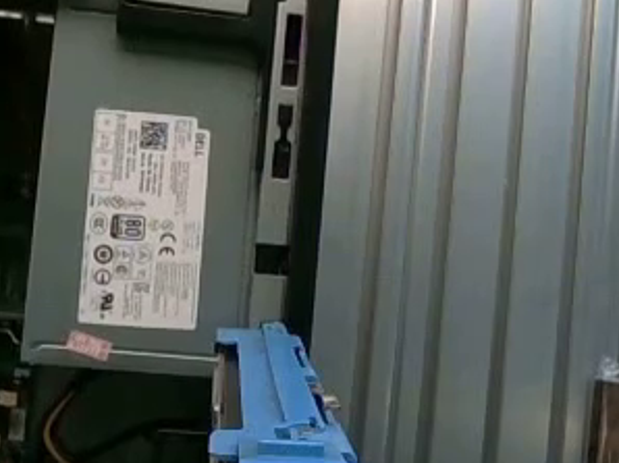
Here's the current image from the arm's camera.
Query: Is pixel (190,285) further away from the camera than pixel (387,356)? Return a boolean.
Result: false
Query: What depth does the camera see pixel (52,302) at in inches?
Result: about 11.2 inches
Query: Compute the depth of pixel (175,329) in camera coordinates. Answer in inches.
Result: about 11.6 inches
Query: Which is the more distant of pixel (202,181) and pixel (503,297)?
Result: pixel (503,297)
